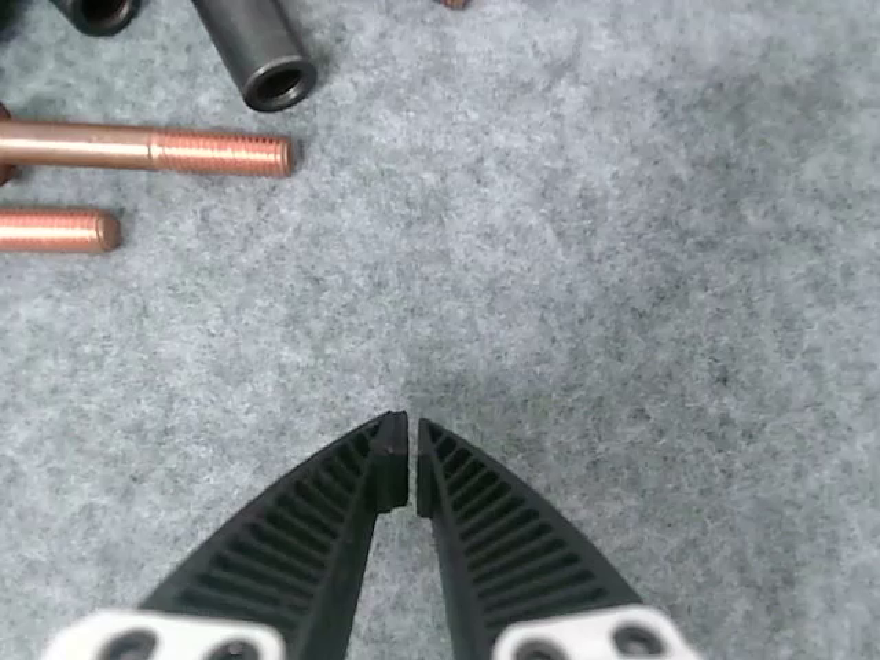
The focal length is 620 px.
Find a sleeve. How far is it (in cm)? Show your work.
Position in the image: (257, 52)
Opposite edges: (223, 63), (295, 25)
Size in the image = sqrt((295 - 223)**2 + (63 - 25)**2) = 81 px
True size ~ 1.8 cm
Depth = focal length * true size / size in the image = 620 * 1.8 / 81 = 13.8 cm
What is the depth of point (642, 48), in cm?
14.9
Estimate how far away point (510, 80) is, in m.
0.148
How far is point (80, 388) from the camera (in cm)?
14.0
